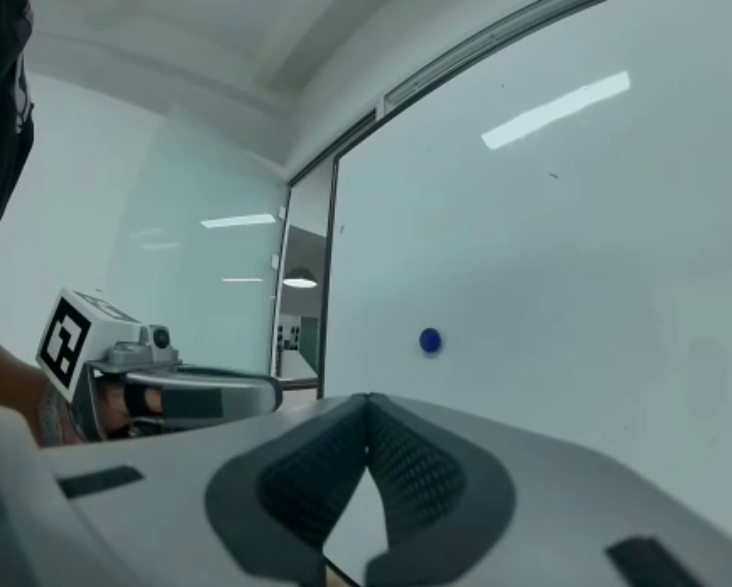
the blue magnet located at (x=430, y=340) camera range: 311 mm
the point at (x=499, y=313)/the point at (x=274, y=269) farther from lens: The point at (x=274, y=269)
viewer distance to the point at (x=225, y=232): 1297 mm
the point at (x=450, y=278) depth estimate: 308 mm
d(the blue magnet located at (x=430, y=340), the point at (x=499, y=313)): 91 mm
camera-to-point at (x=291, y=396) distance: 1862 mm
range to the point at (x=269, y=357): 1529 mm
